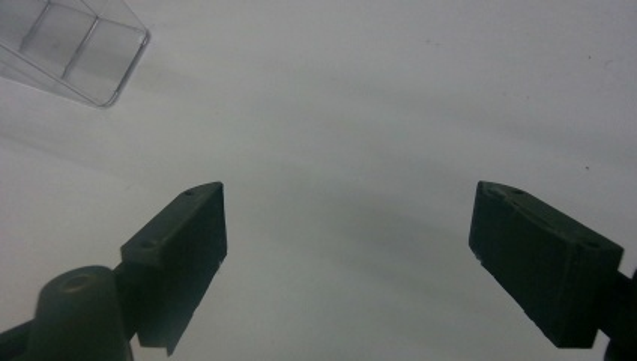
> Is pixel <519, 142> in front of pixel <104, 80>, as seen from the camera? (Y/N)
Y.
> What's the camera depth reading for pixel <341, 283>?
Roughly 16.4 cm.
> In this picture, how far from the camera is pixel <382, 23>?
Roughly 19.9 cm.
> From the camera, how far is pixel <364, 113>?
Roughly 18.6 cm.
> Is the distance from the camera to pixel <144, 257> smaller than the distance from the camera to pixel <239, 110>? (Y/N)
Y.
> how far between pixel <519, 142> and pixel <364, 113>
Roughly 8.4 cm.
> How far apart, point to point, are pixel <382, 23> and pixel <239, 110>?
Roughly 10.2 cm.
